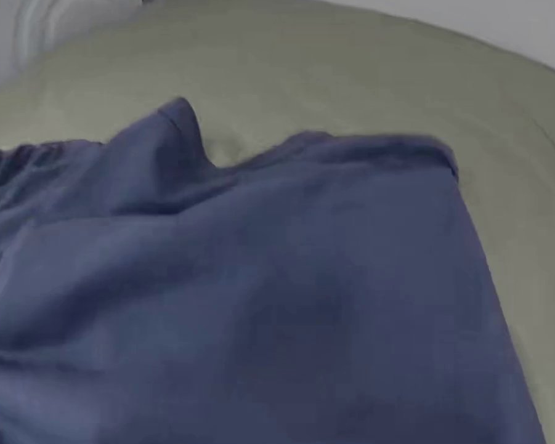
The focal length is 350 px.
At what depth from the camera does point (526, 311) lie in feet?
0.51

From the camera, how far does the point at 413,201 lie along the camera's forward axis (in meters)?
0.19

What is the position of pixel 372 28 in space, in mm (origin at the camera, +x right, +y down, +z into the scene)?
(166, -379, 600)

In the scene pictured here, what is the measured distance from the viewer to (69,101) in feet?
1.14

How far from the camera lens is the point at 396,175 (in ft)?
0.67

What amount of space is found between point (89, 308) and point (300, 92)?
0.27 meters

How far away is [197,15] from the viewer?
2.049 feet

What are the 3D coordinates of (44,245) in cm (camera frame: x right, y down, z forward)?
(-12.8, 0.6, 16.7)

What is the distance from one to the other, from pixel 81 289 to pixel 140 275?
0.098 ft

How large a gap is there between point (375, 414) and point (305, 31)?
1.823ft

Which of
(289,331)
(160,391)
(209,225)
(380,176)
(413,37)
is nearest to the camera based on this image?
(160,391)

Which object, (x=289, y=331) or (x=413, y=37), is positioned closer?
(x=289, y=331)

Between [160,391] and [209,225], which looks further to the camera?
[209,225]

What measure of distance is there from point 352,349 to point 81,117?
13.02 inches

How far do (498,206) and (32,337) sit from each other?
294 mm

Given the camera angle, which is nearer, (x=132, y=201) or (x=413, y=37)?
(x=132, y=201)

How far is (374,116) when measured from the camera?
0.30 meters

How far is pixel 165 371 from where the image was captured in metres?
0.12

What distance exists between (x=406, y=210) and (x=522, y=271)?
84mm

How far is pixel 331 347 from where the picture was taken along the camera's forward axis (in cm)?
13.5

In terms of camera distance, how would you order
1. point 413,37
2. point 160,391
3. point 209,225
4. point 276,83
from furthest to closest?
1. point 413,37
2. point 276,83
3. point 209,225
4. point 160,391

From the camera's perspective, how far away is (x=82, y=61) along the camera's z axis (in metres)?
0.46

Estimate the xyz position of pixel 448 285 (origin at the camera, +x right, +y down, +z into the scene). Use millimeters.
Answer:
(84, 29, 156)
